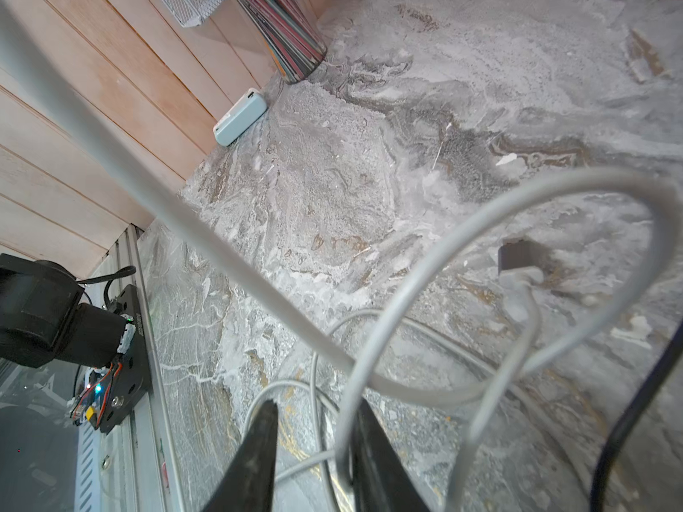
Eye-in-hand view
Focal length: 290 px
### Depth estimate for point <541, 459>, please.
13.6 cm

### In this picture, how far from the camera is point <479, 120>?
23.9 cm

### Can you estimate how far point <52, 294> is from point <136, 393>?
13.0 cm

